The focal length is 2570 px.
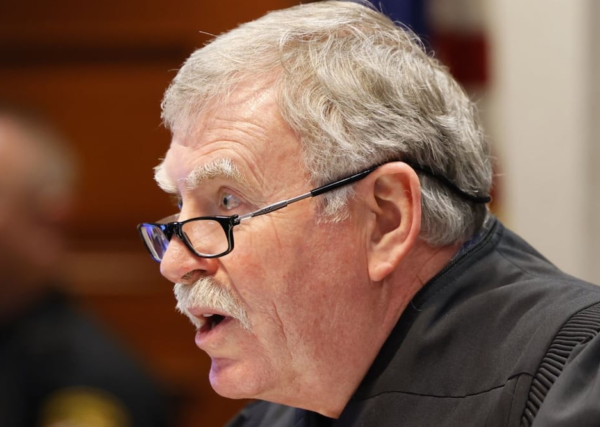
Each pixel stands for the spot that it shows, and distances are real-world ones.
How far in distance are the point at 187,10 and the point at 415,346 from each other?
5.13 metres

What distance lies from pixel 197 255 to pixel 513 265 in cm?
38

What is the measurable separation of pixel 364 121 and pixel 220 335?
1.08 ft

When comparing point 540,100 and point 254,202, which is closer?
point 254,202

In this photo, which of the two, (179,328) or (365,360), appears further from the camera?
(179,328)

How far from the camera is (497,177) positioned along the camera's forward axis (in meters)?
5.96

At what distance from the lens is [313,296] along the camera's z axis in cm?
301

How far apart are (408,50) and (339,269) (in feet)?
1.02

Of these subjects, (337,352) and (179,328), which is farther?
(179,328)

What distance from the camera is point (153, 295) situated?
26.4ft

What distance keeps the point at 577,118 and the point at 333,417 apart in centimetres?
246

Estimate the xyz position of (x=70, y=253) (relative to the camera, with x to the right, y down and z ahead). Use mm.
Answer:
(-722, 124, 8043)

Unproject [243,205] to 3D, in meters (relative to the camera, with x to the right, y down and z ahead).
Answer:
(-0.07, -0.01, 3.06)

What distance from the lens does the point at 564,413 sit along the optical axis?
2.42m

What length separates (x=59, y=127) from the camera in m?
8.12

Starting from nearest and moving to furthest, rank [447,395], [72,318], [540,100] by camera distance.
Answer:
[447,395] < [540,100] < [72,318]

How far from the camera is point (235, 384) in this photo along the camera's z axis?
3.09 meters

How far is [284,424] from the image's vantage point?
3.49 metres

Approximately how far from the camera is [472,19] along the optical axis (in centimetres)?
645

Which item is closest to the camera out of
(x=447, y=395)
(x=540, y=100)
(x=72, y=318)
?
(x=447, y=395)

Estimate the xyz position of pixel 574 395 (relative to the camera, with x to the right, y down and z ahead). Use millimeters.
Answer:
(262, 175, 2463)

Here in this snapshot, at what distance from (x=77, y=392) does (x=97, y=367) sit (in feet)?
0.34

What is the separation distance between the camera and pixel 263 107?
302 cm
